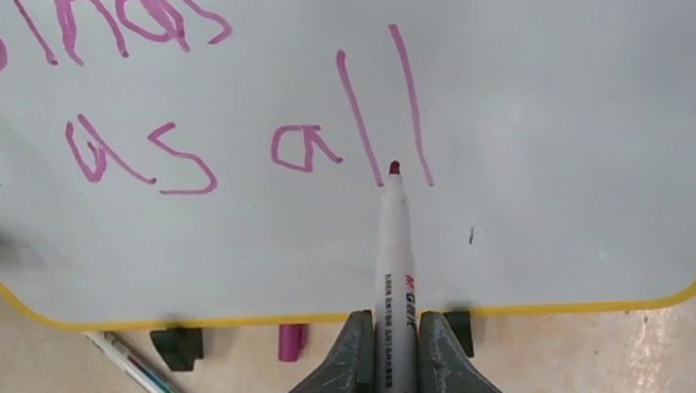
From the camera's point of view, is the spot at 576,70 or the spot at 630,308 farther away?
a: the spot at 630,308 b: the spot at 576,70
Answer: a
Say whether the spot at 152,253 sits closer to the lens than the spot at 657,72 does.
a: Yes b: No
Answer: b
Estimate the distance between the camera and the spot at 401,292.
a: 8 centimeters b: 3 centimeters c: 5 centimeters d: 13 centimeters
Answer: d
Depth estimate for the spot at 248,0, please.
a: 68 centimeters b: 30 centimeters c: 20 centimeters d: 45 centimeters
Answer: c
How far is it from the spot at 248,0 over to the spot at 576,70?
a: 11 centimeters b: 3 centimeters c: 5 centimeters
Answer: a
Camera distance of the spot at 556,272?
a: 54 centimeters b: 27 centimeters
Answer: b
